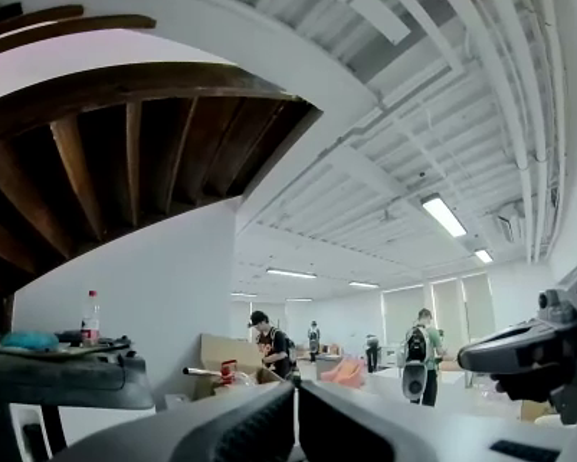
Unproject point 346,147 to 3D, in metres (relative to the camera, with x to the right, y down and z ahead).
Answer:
(0.457, -0.686, 1.732)

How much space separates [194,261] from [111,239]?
27.43 inches

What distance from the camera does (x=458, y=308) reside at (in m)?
4.582

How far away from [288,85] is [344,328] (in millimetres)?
5817

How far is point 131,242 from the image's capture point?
150.9 centimetres

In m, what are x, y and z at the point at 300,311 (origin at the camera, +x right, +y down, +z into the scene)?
(0.345, 2.400, 6.154)

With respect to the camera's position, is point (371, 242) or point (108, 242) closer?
point (108, 242)

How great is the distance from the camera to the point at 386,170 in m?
2.049

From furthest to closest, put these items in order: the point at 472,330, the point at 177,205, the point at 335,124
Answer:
the point at 472,330 > the point at 177,205 > the point at 335,124

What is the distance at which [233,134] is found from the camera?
4.654 ft

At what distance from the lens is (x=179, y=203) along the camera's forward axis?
180.2 centimetres

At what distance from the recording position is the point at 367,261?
439.5cm

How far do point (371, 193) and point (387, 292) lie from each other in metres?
4.382

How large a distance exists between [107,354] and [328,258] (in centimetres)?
404.4

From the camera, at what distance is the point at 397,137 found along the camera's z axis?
1658 mm

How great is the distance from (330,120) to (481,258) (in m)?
4.353

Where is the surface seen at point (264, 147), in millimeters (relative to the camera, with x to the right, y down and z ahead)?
(-192, -666, 1722)

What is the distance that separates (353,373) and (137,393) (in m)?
3.831

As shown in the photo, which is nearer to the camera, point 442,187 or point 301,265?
point 442,187

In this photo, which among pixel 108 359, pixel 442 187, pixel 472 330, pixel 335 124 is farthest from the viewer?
pixel 472 330

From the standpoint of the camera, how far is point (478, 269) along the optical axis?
4454 mm

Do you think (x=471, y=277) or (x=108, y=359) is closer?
(x=108, y=359)

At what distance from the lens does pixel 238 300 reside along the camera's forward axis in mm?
5375
